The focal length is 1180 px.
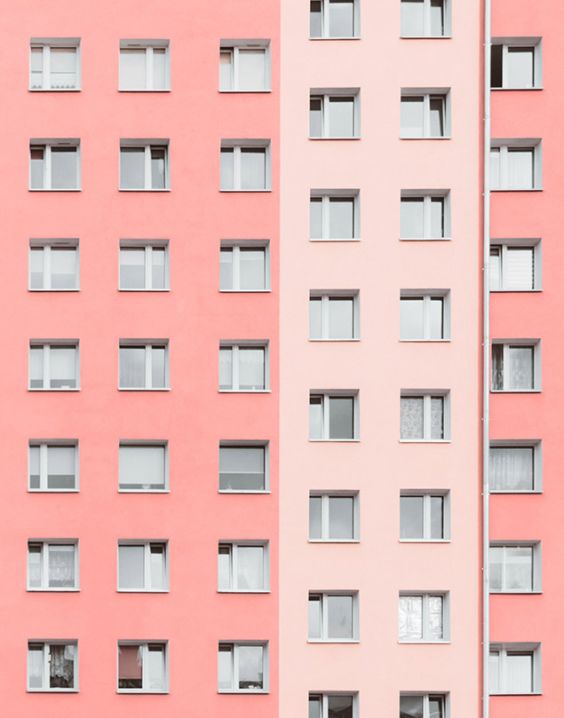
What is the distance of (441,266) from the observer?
33594mm

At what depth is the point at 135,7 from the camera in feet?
113

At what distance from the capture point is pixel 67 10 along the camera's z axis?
34312 mm

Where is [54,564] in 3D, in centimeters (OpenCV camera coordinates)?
(-635, 573, 3291)

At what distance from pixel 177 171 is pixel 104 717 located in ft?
50.4

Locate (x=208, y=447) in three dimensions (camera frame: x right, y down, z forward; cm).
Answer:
(-207, 249, 3306)

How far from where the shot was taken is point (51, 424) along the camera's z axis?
33.1m

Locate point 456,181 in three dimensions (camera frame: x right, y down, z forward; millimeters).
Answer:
(4994, -5096, 33812)

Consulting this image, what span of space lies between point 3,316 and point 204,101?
8.44 m

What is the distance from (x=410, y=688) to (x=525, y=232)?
43.2 feet

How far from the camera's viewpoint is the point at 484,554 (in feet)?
107

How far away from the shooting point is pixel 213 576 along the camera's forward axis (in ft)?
107

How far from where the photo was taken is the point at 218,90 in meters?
34.1

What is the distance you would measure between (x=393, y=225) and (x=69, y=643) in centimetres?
1482

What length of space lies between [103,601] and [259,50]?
16.5 meters

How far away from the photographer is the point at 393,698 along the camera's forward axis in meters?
32.2

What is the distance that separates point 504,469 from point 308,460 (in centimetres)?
561

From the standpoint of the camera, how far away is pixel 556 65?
1339 inches
